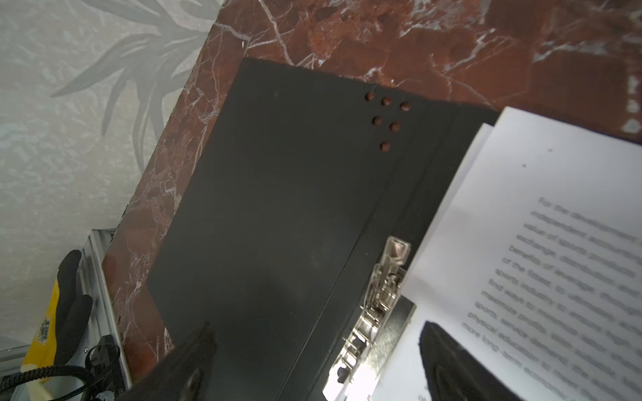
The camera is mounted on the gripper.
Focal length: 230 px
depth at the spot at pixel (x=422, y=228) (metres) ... 0.151
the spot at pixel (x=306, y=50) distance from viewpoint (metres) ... 0.235
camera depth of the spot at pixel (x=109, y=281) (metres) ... 0.374
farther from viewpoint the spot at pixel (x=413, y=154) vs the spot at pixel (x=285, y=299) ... spot at pixel (x=285, y=299)
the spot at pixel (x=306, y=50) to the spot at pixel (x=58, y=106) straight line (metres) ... 0.391
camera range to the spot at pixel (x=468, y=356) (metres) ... 0.074
